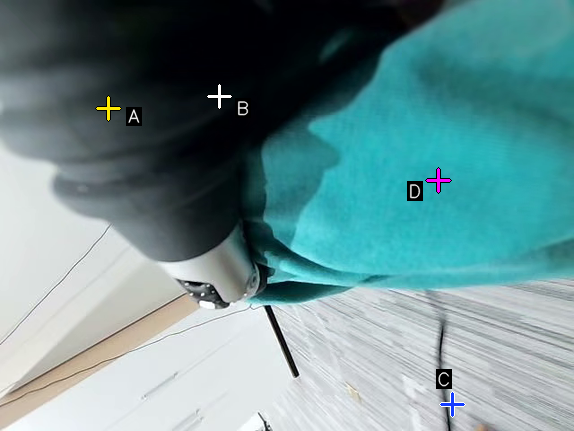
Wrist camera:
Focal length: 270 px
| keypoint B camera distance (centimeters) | 10.6 |
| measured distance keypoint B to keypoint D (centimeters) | 8.7 |
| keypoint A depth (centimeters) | 9.0 |
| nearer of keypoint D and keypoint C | keypoint D |
